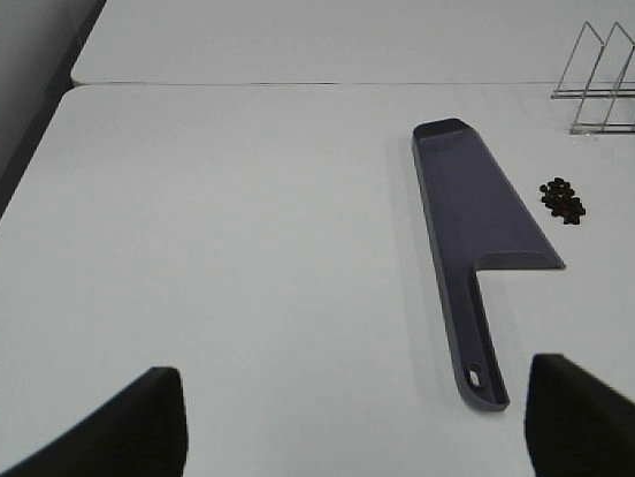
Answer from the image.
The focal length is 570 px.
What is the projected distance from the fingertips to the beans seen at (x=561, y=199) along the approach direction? 37.8 cm
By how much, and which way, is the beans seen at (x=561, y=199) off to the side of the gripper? right by 19.1 cm
